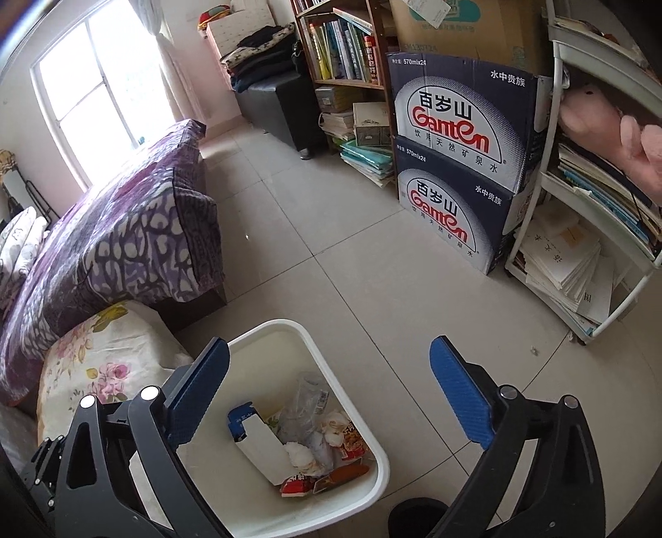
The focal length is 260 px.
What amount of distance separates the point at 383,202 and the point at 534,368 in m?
0.657

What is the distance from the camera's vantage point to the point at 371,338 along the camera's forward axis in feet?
1.746

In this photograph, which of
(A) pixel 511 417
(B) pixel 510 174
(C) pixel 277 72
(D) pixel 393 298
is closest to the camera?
(A) pixel 511 417

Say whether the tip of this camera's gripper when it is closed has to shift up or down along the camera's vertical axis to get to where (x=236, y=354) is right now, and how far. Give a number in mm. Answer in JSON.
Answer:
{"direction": "down", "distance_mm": 64}

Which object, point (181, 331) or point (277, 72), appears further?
point (277, 72)

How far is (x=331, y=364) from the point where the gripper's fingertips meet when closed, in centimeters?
41.6

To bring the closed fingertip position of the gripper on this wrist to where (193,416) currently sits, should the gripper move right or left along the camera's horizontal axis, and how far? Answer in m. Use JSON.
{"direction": "left", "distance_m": 0.050}

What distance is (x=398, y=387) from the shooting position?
453mm

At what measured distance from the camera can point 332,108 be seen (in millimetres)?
849

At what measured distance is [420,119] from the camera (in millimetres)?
495

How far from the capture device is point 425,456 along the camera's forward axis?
0.354 metres

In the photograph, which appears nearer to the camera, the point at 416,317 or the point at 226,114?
the point at 416,317

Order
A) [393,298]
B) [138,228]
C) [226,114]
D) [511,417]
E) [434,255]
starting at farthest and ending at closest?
[226,114], [434,255], [393,298], [138,228], [511,417]

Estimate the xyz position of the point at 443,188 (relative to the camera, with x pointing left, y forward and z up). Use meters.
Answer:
(-0.267, 0.543, 0.195)

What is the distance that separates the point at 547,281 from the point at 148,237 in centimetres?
84.2

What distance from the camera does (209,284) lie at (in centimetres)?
52.8

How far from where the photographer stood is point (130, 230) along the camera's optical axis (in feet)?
1.333

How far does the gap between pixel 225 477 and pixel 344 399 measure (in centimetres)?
24.2

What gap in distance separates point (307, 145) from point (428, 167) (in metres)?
0.681

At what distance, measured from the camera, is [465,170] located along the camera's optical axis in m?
0.449

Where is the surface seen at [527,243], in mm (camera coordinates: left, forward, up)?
(-442, 449, 60)

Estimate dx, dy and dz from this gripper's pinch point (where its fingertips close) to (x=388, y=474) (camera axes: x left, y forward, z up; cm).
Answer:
(-4.8, 3.4, -13.8)

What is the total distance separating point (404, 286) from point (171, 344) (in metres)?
0.539

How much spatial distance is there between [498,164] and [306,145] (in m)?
0.879

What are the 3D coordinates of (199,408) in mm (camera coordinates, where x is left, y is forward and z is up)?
(49, 75, -51)

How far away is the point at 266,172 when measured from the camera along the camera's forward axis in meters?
1.145

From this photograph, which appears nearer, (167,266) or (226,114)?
(167,266)
